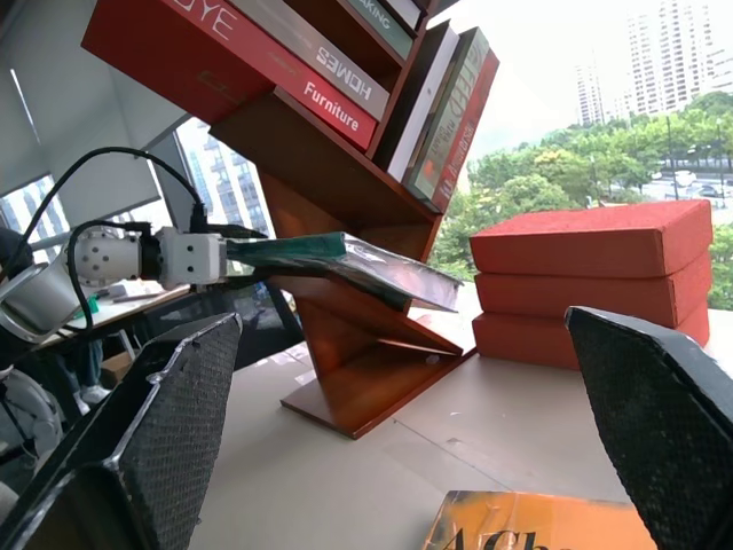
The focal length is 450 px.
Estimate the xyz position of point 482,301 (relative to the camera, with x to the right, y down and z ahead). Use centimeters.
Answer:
(14.8, 3.2, 54.4)

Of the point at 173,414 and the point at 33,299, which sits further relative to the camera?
the point at 33,299

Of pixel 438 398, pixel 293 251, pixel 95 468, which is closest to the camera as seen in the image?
pixel 95 468

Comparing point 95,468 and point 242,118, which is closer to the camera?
point 95,468

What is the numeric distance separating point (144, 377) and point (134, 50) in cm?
40.4

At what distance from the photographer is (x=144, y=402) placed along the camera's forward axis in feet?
0.21

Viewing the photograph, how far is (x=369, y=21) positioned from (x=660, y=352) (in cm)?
47.6

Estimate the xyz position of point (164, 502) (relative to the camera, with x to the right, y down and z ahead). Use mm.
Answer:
(-28, 33, 64)

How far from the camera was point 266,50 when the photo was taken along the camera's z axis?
1.238 feet

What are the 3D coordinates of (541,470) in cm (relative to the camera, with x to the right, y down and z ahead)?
(13.5, 14.4, 33.2)

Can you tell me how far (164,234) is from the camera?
415 millimetres

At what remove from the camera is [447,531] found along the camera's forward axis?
27.4cm

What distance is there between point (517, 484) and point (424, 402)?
15.7 cm

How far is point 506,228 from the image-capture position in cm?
53.3

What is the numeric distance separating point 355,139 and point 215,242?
0.545 ft

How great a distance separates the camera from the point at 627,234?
1.274ft

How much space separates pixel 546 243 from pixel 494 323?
0.11 meters

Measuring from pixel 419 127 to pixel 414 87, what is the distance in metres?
0.05

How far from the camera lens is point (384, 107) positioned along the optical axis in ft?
1.53

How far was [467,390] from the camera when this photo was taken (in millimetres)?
473

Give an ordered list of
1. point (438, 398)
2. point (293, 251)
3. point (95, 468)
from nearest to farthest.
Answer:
point (95, 468)
point (293, 251)
point (438, 398)

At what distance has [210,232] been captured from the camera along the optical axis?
0.43 meters

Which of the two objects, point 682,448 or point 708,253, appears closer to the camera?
point 682,448
